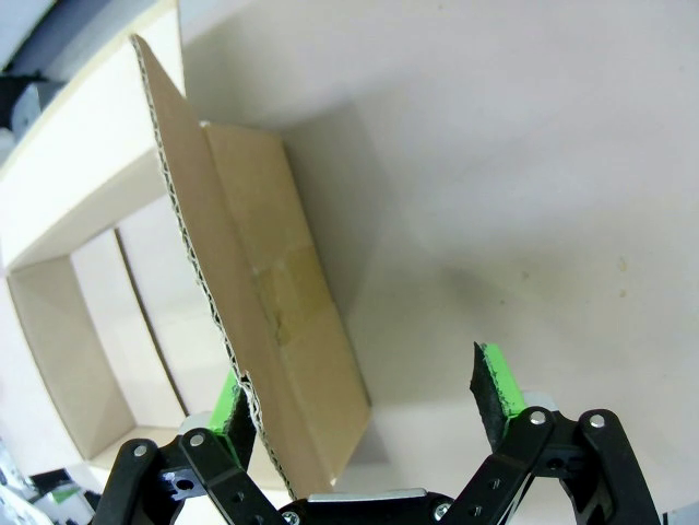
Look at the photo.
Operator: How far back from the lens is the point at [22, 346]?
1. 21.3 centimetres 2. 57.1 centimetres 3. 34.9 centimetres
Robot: 3
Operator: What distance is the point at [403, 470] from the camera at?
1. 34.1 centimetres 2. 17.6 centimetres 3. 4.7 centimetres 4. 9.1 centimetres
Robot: 1
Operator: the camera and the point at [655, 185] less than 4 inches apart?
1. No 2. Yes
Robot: 1
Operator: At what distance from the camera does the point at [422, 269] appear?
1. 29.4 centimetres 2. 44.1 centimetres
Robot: 1
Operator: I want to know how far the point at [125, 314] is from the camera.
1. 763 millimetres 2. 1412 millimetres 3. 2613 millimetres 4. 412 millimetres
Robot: 4
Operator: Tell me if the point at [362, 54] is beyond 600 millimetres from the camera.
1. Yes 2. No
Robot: 2
